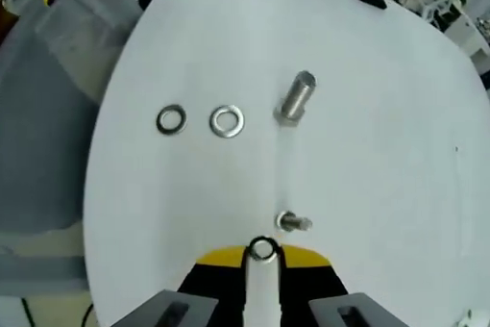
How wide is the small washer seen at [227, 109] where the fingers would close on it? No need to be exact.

0.03m.

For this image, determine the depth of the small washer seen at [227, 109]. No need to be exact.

0.21m.

